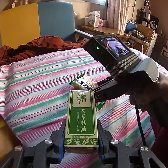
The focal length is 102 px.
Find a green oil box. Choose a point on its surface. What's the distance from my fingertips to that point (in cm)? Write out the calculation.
Where the fingertips would meet: pixel (80, 121), depth ≈ 13.1 cm
Green oil box: pixel (81, 118), depth ≈ 10.3 cm
Ahead = object depth − fingertip depth = 10.3 − 13.1 = -2.8 cm
Right of the fingertips ≈ 0.1 cm
Down from the fingertips ≈ -1.0 cm
Distance = √(ahead² + right² + down²) = √((-2.8)² + 0.1² + (-1.0)²) = 3.0 cm
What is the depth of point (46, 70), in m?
0.34
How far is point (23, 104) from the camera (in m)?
0.23
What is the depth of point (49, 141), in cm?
7.6
